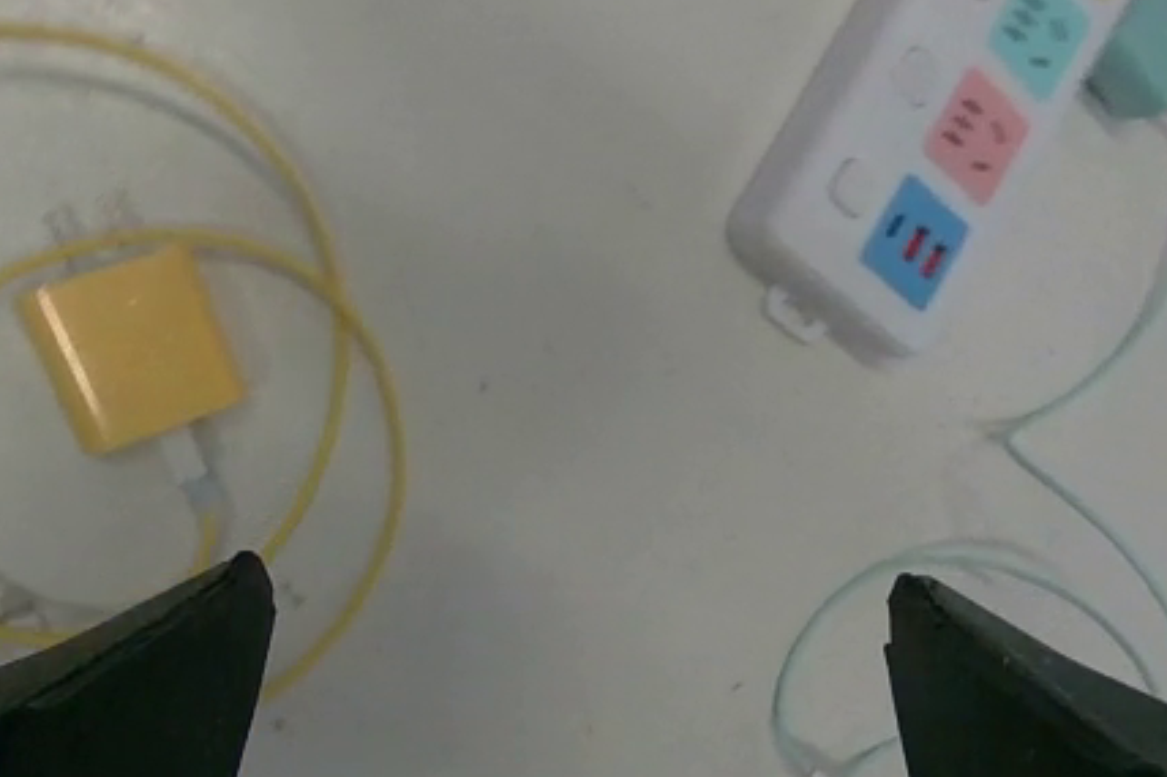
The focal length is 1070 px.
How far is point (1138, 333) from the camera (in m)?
0.447
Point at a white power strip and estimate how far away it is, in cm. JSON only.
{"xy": [942, 88], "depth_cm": 34.3}
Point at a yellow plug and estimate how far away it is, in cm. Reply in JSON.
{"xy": [124, 333], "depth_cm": 26.0}
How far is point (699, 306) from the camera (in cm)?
35.6
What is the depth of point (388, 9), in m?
0.296
